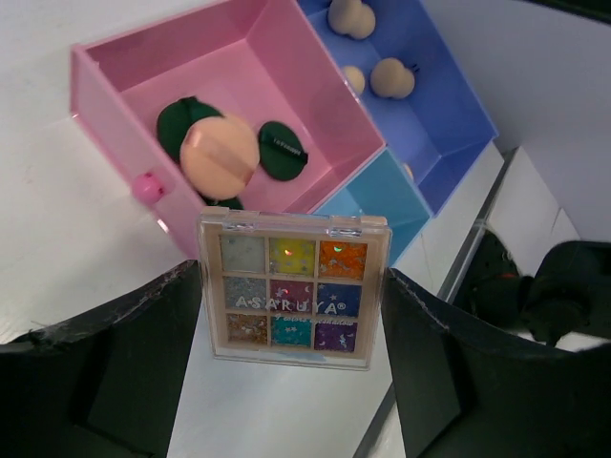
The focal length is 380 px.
The width of the palette is 7 centimeters.
